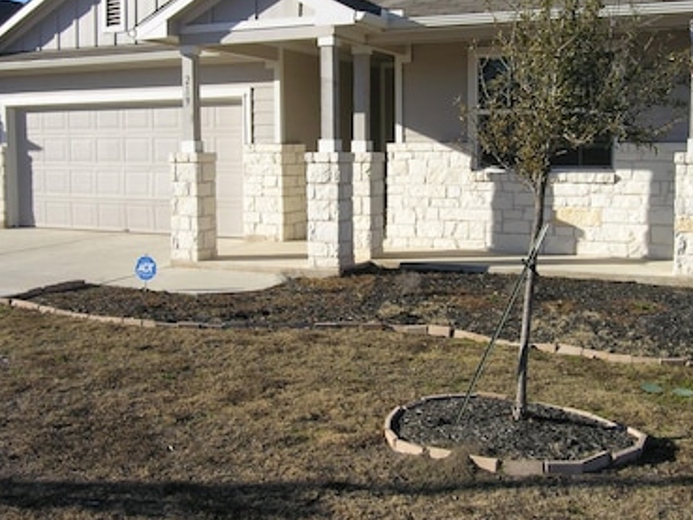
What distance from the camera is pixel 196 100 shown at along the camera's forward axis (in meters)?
11.1

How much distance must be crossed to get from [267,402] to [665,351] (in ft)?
10.9

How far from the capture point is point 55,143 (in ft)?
50.3

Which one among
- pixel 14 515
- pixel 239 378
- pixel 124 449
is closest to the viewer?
pixel 14 515

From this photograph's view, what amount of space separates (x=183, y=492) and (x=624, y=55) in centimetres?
334

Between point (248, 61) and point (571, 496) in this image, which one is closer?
point (571, 496)

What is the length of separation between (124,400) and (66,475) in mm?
1272

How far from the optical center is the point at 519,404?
5142 millimetres

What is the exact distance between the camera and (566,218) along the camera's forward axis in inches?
443

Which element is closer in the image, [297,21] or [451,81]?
[297,21]

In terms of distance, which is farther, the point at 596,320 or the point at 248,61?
the point at 248,61

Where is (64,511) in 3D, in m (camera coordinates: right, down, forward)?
(-1.29, 1.15, 4.16)

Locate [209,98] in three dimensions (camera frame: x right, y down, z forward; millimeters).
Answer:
(-2114, -2498, 13531)

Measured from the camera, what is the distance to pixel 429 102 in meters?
12.0

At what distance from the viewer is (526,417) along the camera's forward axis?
204 inches

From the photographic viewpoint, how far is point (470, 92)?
1157 centimetres

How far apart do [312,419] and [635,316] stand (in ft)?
12.9

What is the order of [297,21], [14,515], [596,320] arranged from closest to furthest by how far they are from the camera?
[14,515], [596,320], [297,21]

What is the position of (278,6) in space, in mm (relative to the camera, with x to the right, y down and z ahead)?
(-780, -2931, 10051)

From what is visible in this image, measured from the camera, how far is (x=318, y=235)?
33.8 ft

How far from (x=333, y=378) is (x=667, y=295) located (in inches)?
166

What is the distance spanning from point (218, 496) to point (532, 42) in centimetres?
289

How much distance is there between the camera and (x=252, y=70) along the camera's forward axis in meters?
13.1
